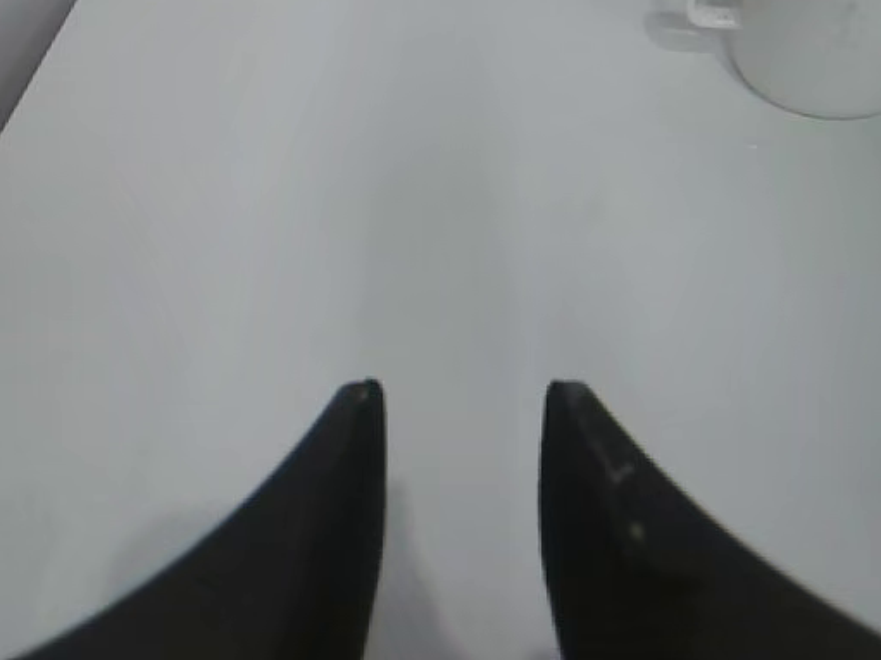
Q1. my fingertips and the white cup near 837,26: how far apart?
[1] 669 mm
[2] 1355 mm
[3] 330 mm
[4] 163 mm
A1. 3

